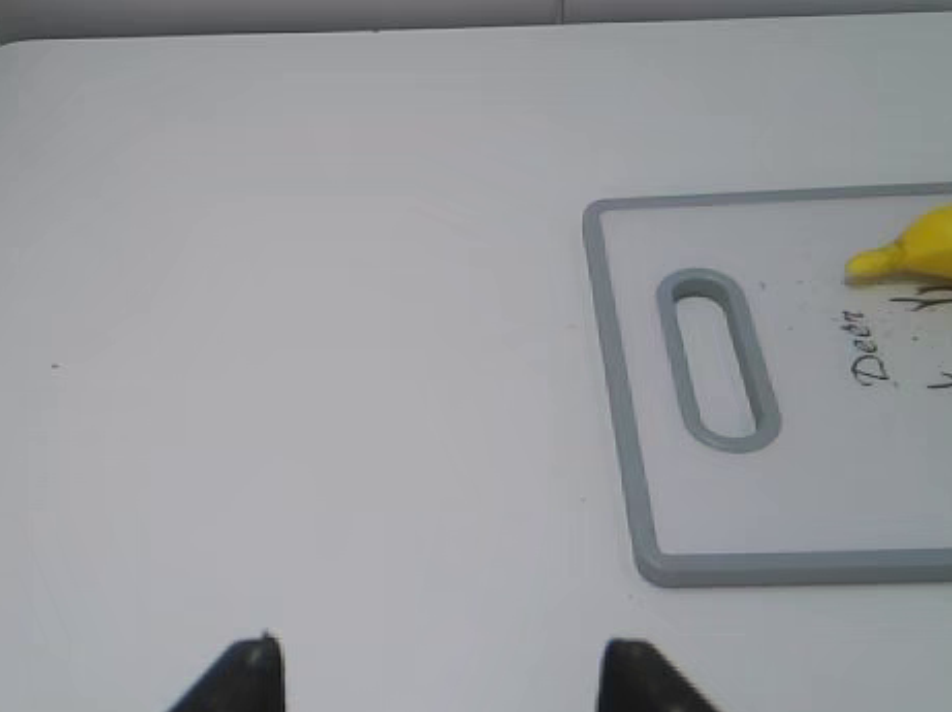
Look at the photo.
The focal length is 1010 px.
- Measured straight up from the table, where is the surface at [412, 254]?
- 0.0 centimeters
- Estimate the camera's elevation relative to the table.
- 32.6 centimeters
